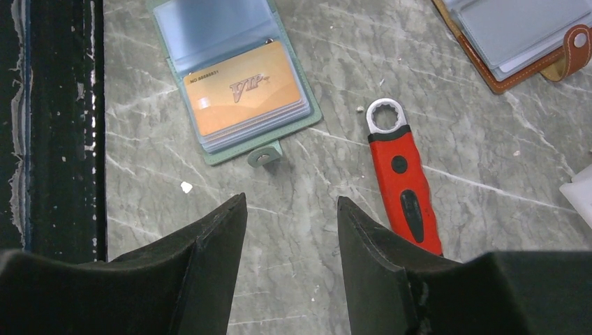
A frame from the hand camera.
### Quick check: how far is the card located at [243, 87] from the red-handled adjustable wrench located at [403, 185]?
0.148 m.

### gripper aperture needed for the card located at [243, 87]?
0.054 m.

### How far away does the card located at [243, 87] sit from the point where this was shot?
0.243 m.

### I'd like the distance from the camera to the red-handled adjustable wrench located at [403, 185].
0.232 m.

